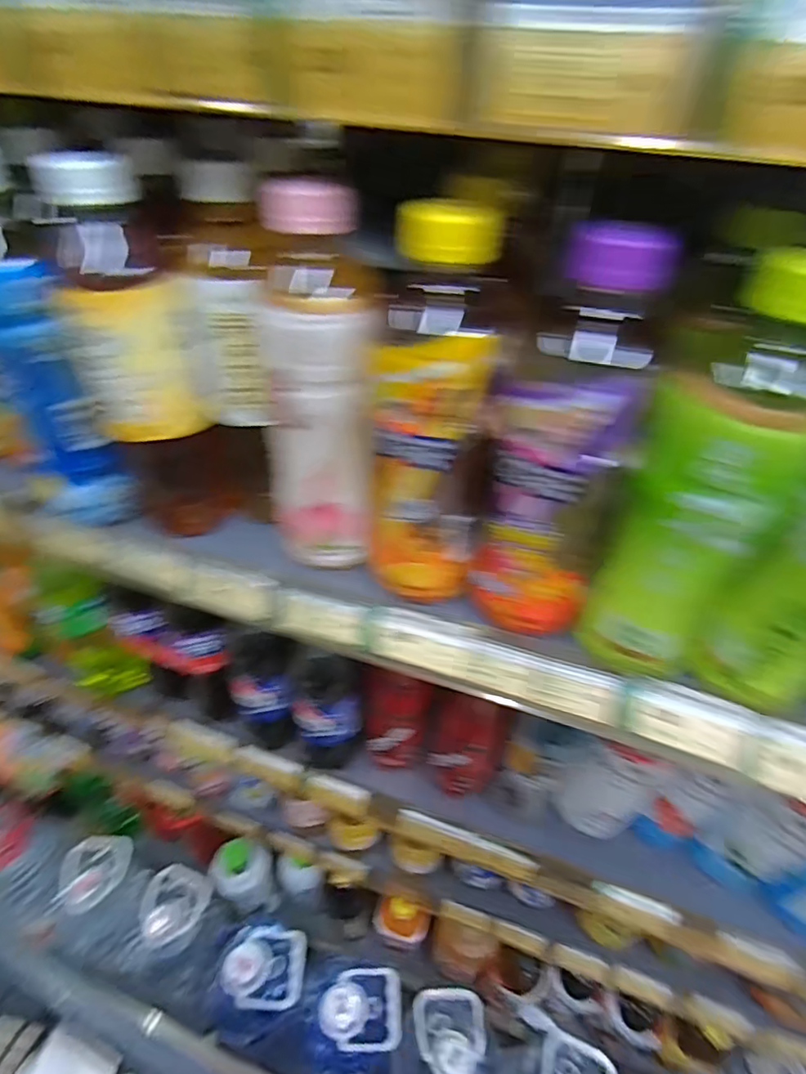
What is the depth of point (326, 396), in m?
0.283
